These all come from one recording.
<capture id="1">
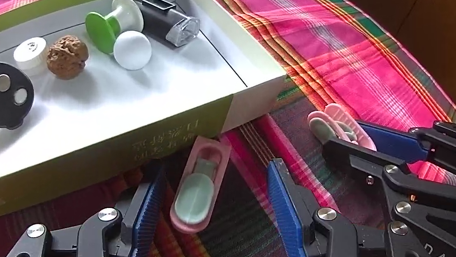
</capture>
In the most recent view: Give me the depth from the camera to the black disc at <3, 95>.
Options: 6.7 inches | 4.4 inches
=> 4.4 inches
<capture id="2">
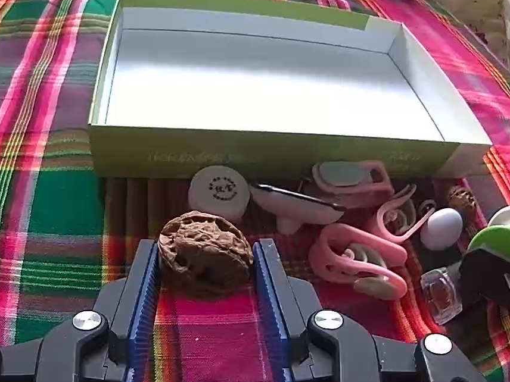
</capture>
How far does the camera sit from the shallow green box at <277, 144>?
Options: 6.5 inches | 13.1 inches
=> 6.5 inches
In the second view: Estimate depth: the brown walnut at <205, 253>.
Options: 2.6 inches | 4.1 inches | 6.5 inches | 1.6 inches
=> 4.1 inches
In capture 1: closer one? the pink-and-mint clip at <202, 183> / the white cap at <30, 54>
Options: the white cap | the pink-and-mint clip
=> the pink-and-mint clip
